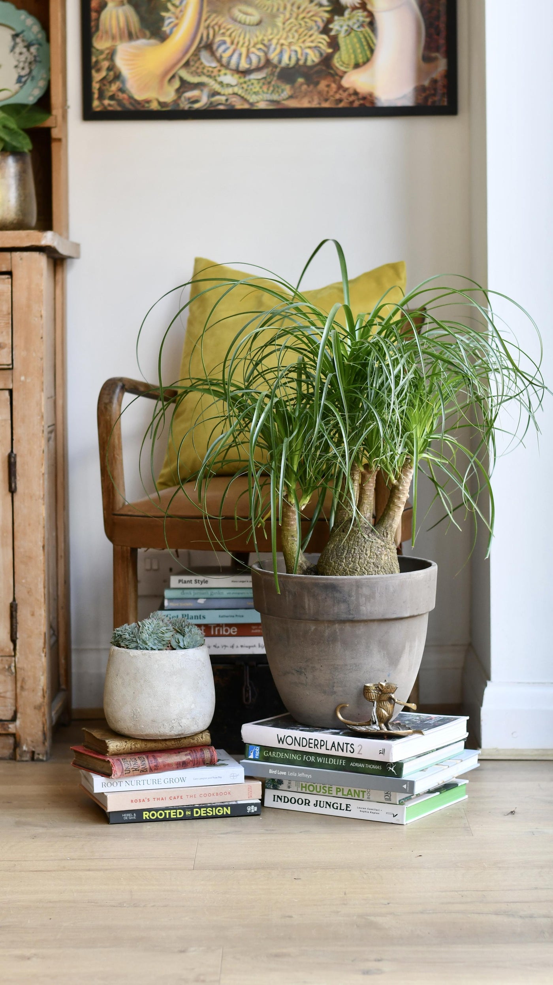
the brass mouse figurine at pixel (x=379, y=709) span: 0.1 m
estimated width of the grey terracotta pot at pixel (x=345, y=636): 0.3 m
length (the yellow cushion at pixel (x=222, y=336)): 0.6 m
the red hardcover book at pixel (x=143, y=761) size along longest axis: 0.2 m
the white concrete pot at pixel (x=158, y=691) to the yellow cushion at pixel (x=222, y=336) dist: 0.8 m
